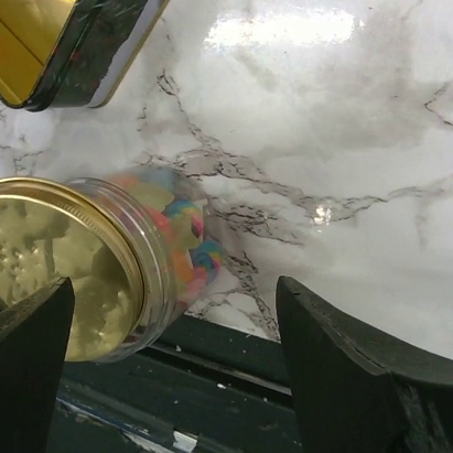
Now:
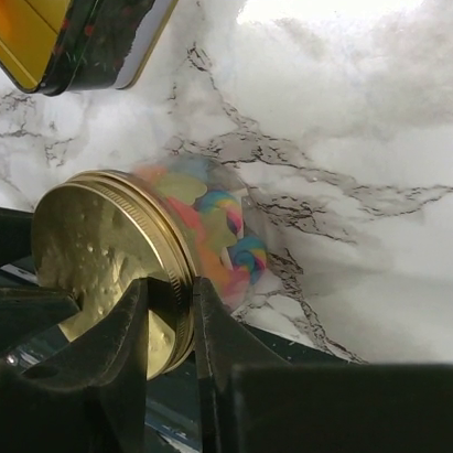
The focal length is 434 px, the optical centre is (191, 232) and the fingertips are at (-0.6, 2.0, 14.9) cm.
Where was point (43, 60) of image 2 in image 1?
[29, 79]
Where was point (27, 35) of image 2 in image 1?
[6, 55]
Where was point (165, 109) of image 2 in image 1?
[135, 127]
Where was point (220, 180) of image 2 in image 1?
[185, 190]
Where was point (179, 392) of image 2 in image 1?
[143, 391]
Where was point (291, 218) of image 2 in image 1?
[247, 224]
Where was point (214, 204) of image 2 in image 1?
[180, 211]
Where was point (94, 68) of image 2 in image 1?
[74, 89]
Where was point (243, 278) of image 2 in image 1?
[198, 277]
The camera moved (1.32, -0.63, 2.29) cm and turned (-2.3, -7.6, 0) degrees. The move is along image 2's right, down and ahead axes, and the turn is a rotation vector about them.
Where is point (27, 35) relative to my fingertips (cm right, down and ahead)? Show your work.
Match in image 1: (6, 55)
Lens distortion: small
Without the rotation = (6, 55) rotated by (2.3, 7.6, 0) degrees = (68, 43)
Disparity in x = 68 - 27 = 41 px
Pixels from centre = 68 - 191 = -123 px
Depth = (focal length × move right - pixels from centre × move ahead) / disparity = (434 × 1.32 - (-123) × 2.29) / 41 = (572.88 - (-281.67)) / 41 = 854.55 / 41 = 20.8 cm
Right of the camera ≈ -8.0 cm
Down from the camera ≈ -9.6 cm
Offset = (right, down, depth) - fingertips = (-8.0, -9.6, 20.8) - (-0.6, 2.0, 14.9) = (-7.4, -11.6, 5.9) cm
If I closed now, would that point be between the fingertips? no
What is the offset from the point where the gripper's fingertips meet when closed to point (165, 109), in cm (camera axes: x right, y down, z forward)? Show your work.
Match in image 1: (135, 127)
Lens distortion: small
Without the rotation = (135, 127) rotated by (2.3, 7.6, 0) degrees = (193, 109)
Disparity in x = 193 - 165 = 28 px
Pixels from centre = 193 - 191 = 2 px
Depth = (focal length × move right - pixels from centre × move ahead) / disparity = (434 × 1.32 - 2 × 2.29) / 28 = (572.88 - 4.58) / 28 = 568.3 / 28 = 20.3 cm
Right of the camera = (x - centre x) × depth / focal length = (165 - 191) × 20.3 / 434 = -1.2 cm
Down from the camera = (y - centre y) × depth / focal length = (109 - 232) × 20.3 / 434 = -5.8 cm
Offset = (right, down, depth) - fingertips = (-1.2, -5.8, 20.3) - (-0.6, 2.0, 14.9) = (-0.6, -7.8, 5.4) cm
If I closed now, would that point be between the fingertips? no
